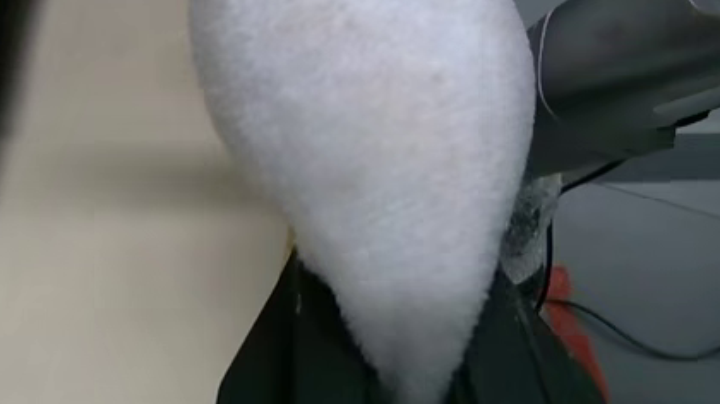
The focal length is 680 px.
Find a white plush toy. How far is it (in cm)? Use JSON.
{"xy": [360, 50], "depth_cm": 6.3}
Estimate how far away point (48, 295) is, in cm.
12.7
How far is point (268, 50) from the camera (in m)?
0.065
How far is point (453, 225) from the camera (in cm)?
6.3
